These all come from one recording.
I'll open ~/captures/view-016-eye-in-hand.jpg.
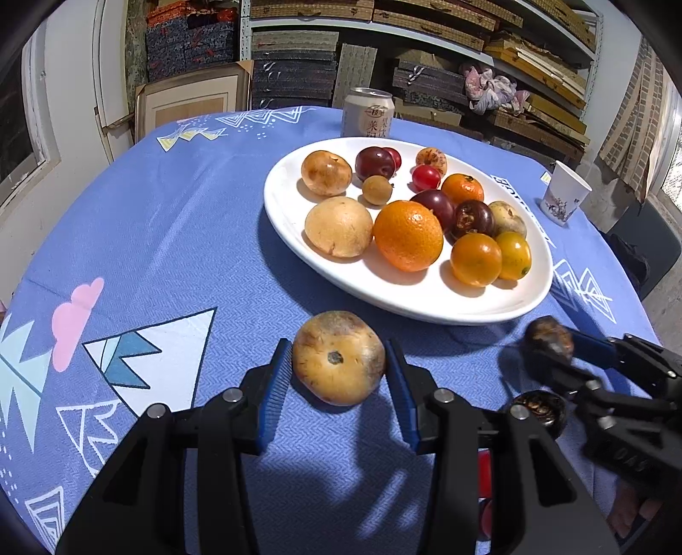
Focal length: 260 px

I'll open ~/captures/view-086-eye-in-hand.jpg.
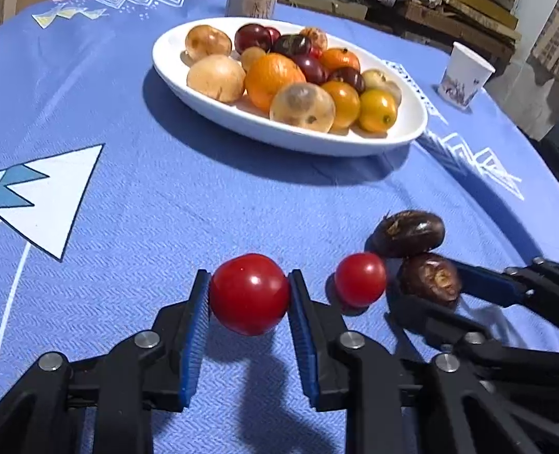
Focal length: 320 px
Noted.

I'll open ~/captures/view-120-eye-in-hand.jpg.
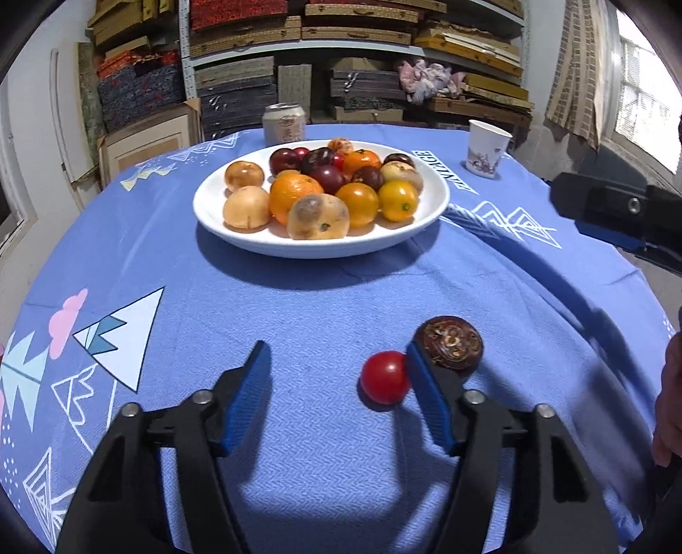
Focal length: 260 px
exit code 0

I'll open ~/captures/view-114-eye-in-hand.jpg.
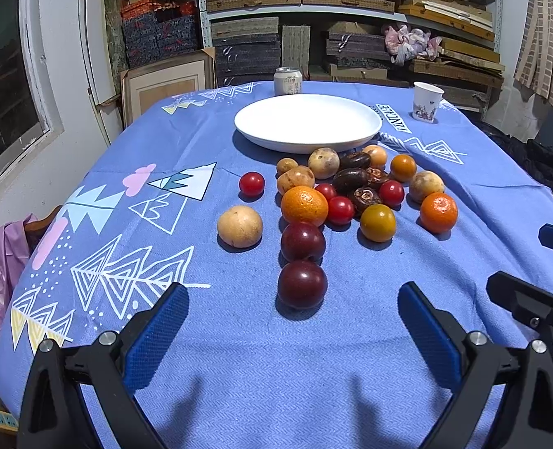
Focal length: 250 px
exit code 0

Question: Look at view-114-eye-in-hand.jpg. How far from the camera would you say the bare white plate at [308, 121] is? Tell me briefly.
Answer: Around 0.453m.

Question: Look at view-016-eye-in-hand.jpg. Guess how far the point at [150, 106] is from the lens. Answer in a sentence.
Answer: The camera is 0.824m from the point at [150, 106].

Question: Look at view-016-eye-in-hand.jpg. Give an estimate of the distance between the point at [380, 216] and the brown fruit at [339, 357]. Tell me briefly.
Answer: Straight line: 0.092m.

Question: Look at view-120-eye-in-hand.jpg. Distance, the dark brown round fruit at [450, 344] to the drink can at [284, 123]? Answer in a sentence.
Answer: I get 0.343m.

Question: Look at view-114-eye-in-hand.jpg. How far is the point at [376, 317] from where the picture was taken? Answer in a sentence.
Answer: The point at [376, 317] sits about 0.186m away.

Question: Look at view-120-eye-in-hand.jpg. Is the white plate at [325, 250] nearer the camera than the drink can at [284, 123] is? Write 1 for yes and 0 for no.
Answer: 1

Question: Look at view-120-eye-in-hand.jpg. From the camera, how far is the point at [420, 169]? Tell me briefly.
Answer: About 0.276m from the camera.

